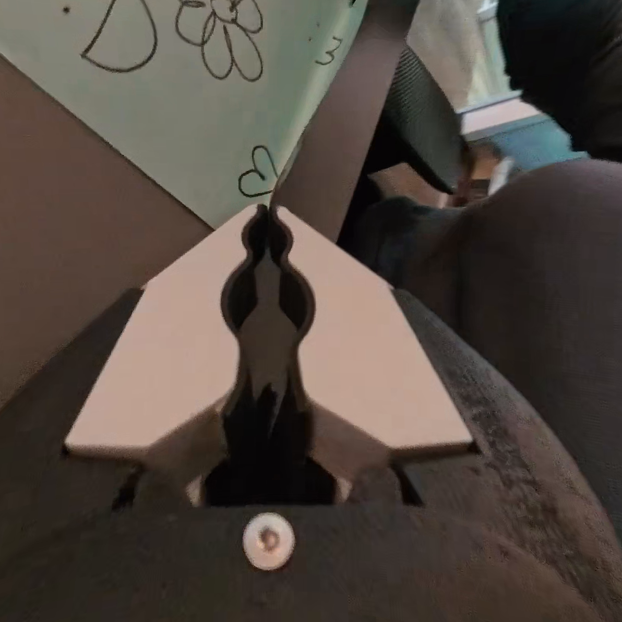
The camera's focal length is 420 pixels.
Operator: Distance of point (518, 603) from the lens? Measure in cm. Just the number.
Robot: 5.3
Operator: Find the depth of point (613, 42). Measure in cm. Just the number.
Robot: 36.8
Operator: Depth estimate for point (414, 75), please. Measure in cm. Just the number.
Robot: 36.5
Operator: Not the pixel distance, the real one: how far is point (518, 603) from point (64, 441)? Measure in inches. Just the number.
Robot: 2.5
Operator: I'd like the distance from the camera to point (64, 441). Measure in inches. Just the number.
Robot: 2.6
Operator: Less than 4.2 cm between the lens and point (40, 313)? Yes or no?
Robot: No.
